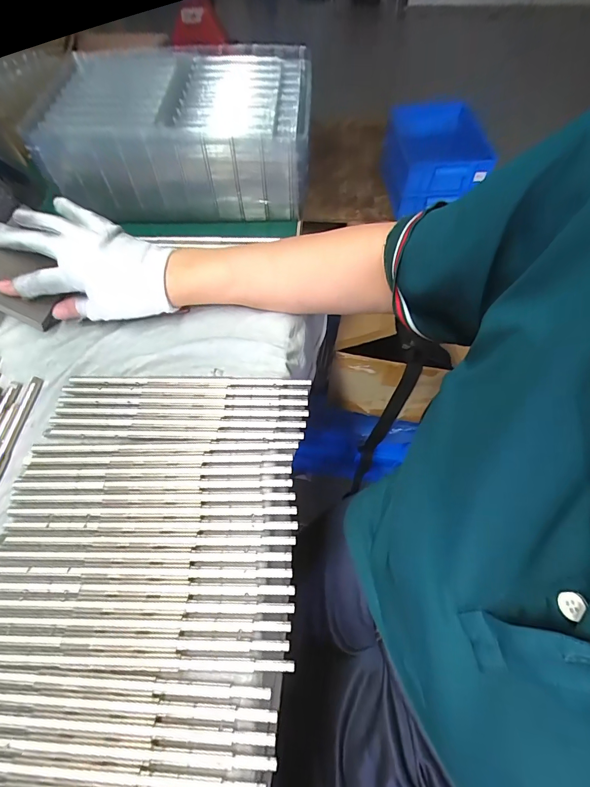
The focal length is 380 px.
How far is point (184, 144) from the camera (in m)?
0.411
